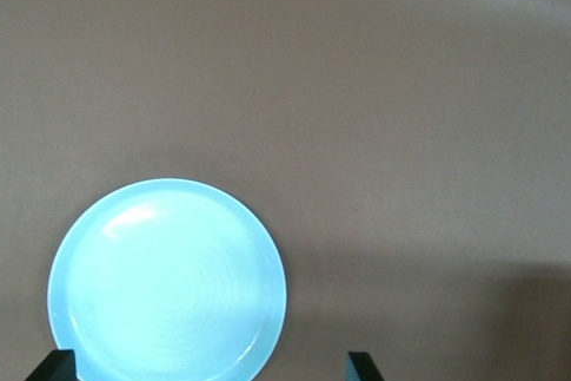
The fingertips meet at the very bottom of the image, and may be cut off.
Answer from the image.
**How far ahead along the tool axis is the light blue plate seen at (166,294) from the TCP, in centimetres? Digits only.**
20.4

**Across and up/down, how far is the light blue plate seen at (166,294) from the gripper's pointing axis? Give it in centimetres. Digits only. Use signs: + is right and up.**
-4.9, -2.9

